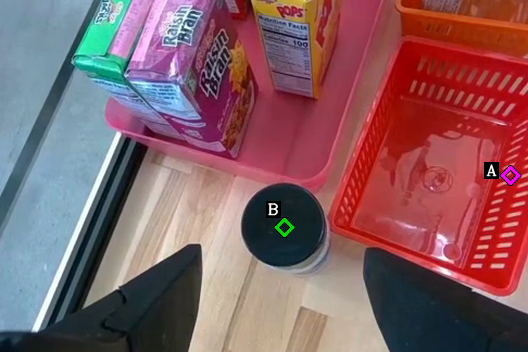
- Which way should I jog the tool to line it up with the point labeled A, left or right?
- right
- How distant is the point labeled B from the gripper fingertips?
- 7.4cm
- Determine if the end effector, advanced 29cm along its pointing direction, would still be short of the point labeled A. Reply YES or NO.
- NO
